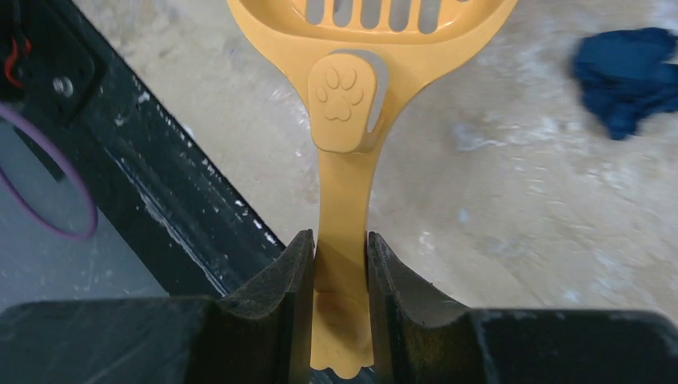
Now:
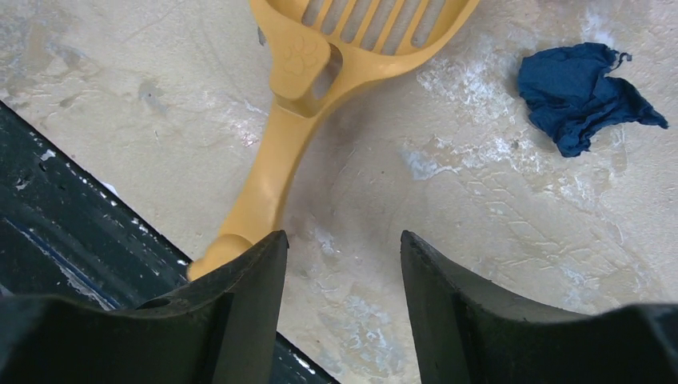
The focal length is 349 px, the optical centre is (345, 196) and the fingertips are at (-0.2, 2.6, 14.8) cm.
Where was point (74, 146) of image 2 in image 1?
[165, 92]
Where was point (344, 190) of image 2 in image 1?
[390, 153]
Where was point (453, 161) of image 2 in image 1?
[499, 135]
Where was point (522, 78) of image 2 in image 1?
[580, 58]
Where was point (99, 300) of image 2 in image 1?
[167, 227]
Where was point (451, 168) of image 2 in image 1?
[495, 142]
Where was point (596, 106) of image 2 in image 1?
[651, 90]
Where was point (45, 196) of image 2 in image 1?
[137, 132]
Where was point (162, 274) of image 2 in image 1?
[221, 212]
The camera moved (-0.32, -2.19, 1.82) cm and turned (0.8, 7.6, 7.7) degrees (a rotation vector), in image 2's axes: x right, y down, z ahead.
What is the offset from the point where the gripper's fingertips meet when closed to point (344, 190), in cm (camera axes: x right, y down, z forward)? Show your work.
Same point in image 1: (390, 153)
Lens distortion: small
With the camera's turn undone = (390, 153) rotated by (-0.8, -7.6, -7.7) degrees = (338, 156)
Shift in y = 156 - 190 = -34 px
Pixels from centre = 156 - 196 = -40 px
Depth = (focal length × move down - pixels from centre × move ahead) / shift = (349 × (-2.19) - (-40) × 1.82) / (-34) = (-764.31 - (-72.8)) / (-34) = -691.51 / (-34) = 20.3 cm
Right of the camera = (x - centre x) × depth / focal length = (344 - 345) × 20.3 / 349 = -0.1 cm
Down from the camera = (y - centre y) × depth / focal length = (190 - 196) × 20.3 / 349 = -0.3 cm
Offset = (right, down, depth) - fingertips = (-0.1, -0.3, 20.3) - (-0.2, 2.6, 14.8) = (0.1, -2.9, 5.5) cm
Between the fingers? no
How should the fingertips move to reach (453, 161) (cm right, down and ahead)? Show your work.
Same point in image 1: (499, 135)
Lens distortion: small
With the camera's turn undone = (499, 135) rotated by (-0.8, -7.6, -7.7) degrees = (438, 127)
Shift in y = 127 - 161 = -34 px
Pixels from centre = 127 - 196 = -69 px
Depth = (focal length × move down - pixels from centre × move ahead) / shift = (349 × (-2.19) - (-69) × 1.82) / (-34) = (-764.31 - (-125.58)) / (-34) = -638.73 / (-34) = 18.8 cm
Right of the camera = (x - centre x) × depth / focal length = (453 - 345) × 18.8 / 349 = 5.8 cm
Down from the camera = (y - centre y) × depth / focal length = (161 - 196) × 18.8 / 349 = -1.9 cm
Offset = (right, down, depth) - fingertips = (5.8, -1.9, 18.8) - (-0.2, 2.6, 14.8) = (6.0, -4.5, 4.0) cm
Between the fingers? no
